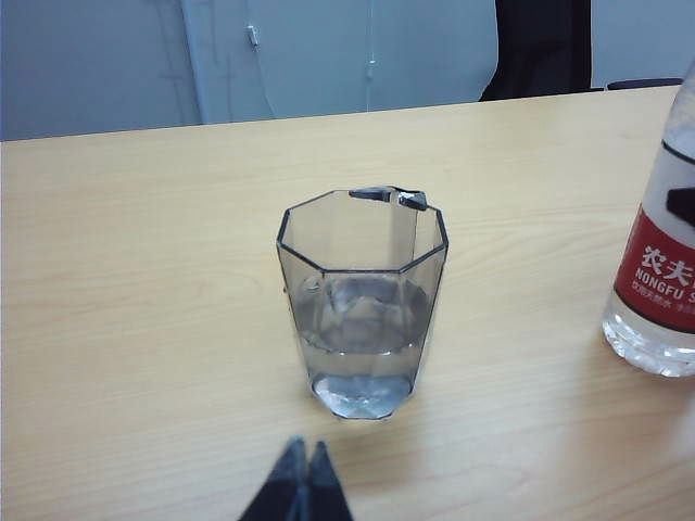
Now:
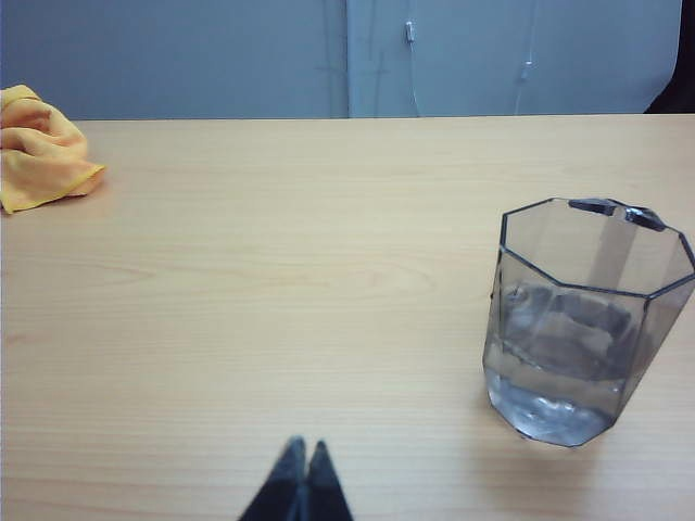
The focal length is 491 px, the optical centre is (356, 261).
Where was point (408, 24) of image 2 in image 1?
[250, 27]
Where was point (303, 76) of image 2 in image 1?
[146, 85]
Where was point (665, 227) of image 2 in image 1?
[427, 207]
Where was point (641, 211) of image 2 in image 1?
[413, 194]
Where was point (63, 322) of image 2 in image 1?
out of view
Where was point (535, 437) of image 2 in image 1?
[350, 417]
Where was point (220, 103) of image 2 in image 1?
[54, 119]
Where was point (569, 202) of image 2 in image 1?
[349, 192]
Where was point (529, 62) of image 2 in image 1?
[372, 61]
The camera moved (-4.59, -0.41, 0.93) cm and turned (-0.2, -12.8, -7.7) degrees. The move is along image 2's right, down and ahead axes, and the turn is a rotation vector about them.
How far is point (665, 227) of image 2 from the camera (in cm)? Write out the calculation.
In image 1: (427, 207)
Lens distortion: small
With the camera's turn undone = (427, 207) rotated by (0.2, 12.8, 7.7) degrees = (552, 220)
Shift in x = 552 − 665 = -113 px
Pixels from centre = 552 − 356 = 196 px
Depth = (focal length × move right − pixels from centre × move ahead) / shift = (491 × (-4.59) − 196 × 0.93) / (-113) = (-2253.69 − 182.28) / (-113) = -2435.97 / (-113) = 21.6 cm
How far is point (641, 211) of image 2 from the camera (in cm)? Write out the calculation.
In image 1: (413, 194)
Lens distortion: small
With the camera's turn undone = (413, 194) rotated by (0.2, 12.8, 7.7) degrees = (538, 205)
Shift in x = 538 − 641 = -103 px
Pixels from centre = 538 − 356 = 182 px
Depth = (focal length × move right − pixels from centre × move ahead) / shift = (491 × (-4.59) − 182 × 0.93) / (-103) = (-2253.69 − 169.26) / (-103) = -2422.95 / (-103) = 23.5 cm
